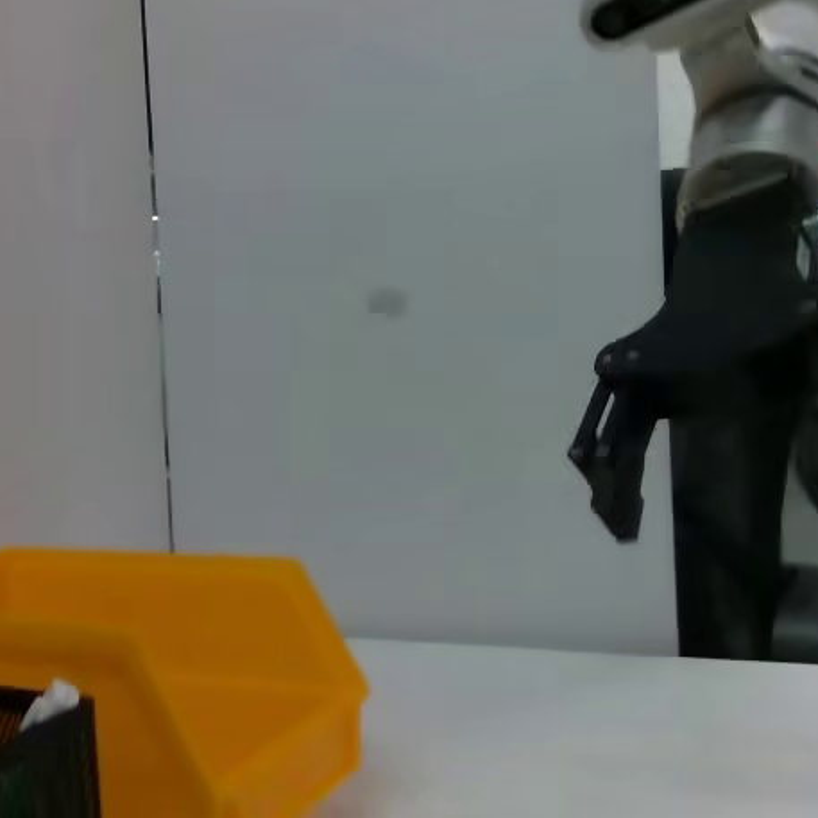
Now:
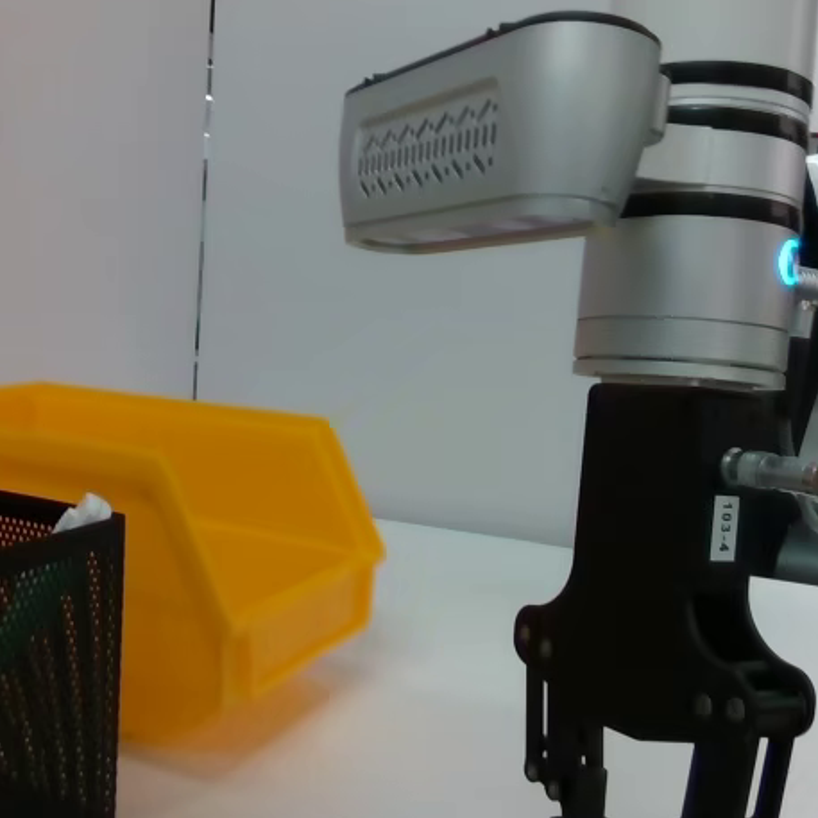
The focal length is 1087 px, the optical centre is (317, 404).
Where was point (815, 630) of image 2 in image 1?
[811, 714]
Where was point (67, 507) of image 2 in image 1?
[35, 696]
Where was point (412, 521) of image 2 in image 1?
[402, 638]
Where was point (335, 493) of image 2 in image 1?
[312, 634]
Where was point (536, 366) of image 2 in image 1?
[504, 470]
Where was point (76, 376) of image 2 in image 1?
[49, 532]
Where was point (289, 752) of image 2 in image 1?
out of view
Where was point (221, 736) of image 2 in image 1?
out of view
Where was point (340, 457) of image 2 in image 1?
[314, 596]
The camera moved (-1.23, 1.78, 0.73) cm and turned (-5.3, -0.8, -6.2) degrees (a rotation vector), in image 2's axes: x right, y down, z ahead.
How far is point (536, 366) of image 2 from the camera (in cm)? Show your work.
In image 1: (504, 470)
Lens distortion: small
Corrected for the turn = (504, 470) rotated by (5.3, 0.8, 6.2) degrees = (516, 390)
Disparity in y = 390 - 366 = 24 px
Pixels from centre = 390 - 404 = -14 px
Depth = (focal length * move down - pixels from centre * move ahead) / disparity = (1087 * 1.78 - (-14) * 0.73) / 24 = (1934.86 - (-10.22)) / 24 = 1945.08 / 24 = 81.0 cm
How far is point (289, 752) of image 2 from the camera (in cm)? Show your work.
In image 1: out of view, so can't triangulate
Depth by eye ≈ 43.9 cm
